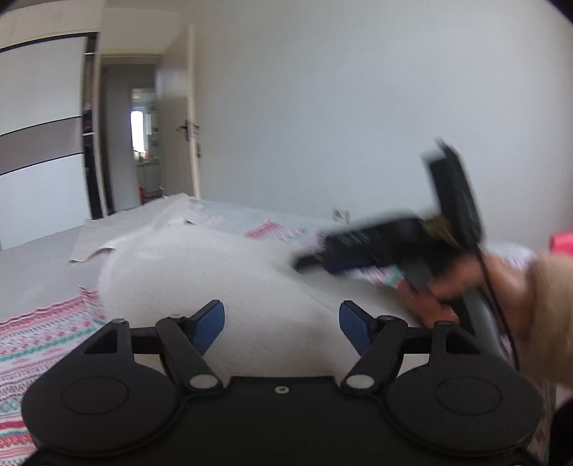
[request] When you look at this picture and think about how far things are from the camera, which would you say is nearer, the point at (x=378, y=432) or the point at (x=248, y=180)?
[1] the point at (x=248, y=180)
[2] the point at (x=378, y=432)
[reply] [2] the point at (x=378, y=432)
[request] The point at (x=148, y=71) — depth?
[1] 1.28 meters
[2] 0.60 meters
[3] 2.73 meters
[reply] [3] 2.73 meters
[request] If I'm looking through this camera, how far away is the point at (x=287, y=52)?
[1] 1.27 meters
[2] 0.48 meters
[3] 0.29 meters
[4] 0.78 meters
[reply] [1] 1.27 meters
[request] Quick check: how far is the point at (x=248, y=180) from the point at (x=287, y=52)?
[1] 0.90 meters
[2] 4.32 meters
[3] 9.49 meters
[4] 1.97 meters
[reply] [1] 0.90 meters
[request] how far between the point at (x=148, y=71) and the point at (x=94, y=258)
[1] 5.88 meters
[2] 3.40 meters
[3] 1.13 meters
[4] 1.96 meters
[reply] [2] 3.40 meters
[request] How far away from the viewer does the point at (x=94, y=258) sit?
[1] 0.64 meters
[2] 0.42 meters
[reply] [1] 0.64 meters
